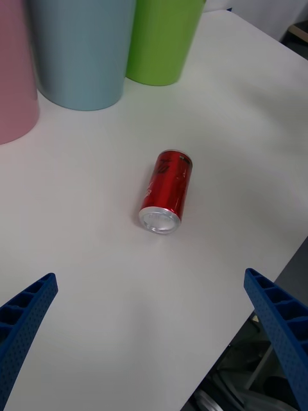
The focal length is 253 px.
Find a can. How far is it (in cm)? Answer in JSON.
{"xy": [165, 191], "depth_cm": 29.8}
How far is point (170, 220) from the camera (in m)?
0.294
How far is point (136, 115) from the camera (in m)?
0.439
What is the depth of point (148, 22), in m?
0.399
